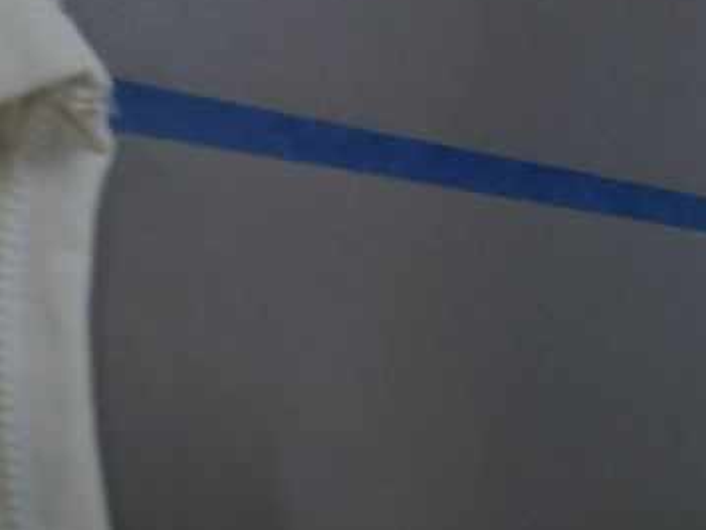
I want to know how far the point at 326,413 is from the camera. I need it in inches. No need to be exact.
Roughly 7 in.
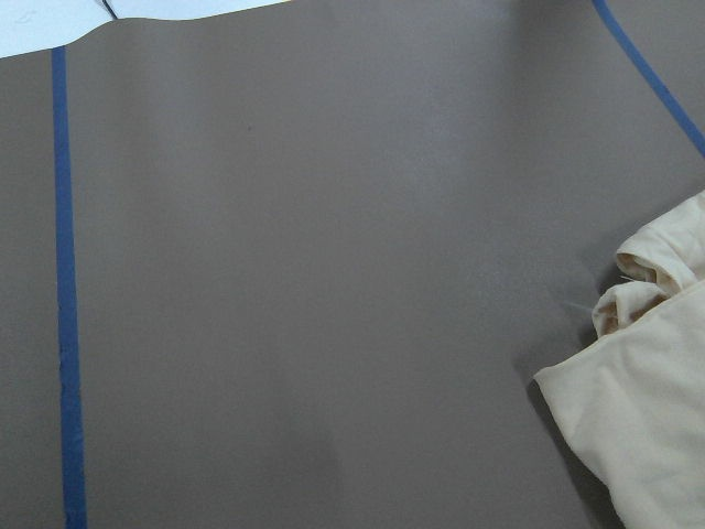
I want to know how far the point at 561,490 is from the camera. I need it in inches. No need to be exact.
Roughly 9 in.
